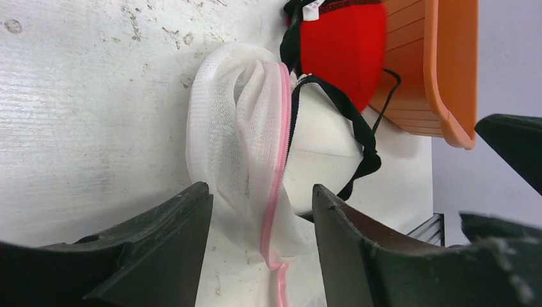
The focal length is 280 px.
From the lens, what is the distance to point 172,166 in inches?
7.79

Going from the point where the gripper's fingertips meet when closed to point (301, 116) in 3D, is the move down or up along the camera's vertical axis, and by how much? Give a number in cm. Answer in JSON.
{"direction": "up", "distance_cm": 4.7}

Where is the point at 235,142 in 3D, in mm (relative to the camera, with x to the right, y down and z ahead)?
(-19, -8, 156)

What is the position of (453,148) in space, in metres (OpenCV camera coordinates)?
(0.455, -0.020, 0.678)

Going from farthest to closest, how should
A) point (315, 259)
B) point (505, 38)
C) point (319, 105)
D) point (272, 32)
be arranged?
point (505, 38), point (315, 259), point (272, 32), point (319, 105)

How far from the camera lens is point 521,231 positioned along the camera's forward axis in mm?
111

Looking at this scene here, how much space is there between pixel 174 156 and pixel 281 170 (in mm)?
89

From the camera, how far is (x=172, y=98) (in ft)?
0.650

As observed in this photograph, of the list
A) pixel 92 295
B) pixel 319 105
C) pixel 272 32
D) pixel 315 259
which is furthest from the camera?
pixel 315 259

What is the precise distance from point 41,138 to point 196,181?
8.4 cm

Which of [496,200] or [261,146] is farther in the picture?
[496,200]

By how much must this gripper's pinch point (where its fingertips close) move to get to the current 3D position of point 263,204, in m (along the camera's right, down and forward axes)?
(0.002, 0.010, 0.005)

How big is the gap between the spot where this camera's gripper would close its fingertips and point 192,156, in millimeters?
42

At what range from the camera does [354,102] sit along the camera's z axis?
282 mm

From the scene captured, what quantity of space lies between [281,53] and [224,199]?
0.162 metres

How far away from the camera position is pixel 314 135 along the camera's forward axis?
0.212 meters

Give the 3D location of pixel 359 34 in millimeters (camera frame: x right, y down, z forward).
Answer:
(90, -122, 274)

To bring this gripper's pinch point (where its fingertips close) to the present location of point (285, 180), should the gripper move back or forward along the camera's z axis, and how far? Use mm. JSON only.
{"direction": "forward", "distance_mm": 61}

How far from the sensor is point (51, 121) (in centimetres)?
14.9

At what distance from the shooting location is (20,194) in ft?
0.458

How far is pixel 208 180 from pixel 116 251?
0.313 feet

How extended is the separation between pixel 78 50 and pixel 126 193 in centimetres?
8.8

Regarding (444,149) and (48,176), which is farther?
(444,149)

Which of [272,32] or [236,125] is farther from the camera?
[272,32]

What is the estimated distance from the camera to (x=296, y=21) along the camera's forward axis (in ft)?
0.885

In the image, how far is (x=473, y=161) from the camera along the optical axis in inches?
25.59

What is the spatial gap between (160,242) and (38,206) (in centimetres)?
10.9
